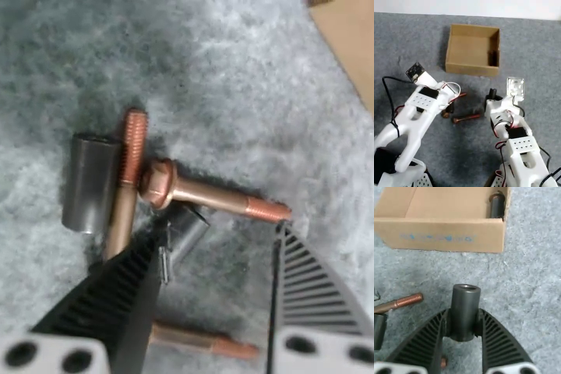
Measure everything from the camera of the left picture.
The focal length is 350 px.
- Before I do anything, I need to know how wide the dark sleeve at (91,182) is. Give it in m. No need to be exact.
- 0.02m
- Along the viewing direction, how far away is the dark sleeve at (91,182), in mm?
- 126mm
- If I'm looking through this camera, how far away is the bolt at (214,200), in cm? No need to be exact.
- 15cm
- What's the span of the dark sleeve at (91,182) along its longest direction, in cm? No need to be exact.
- 4cm
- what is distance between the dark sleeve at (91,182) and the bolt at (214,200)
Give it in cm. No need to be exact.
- 5cm
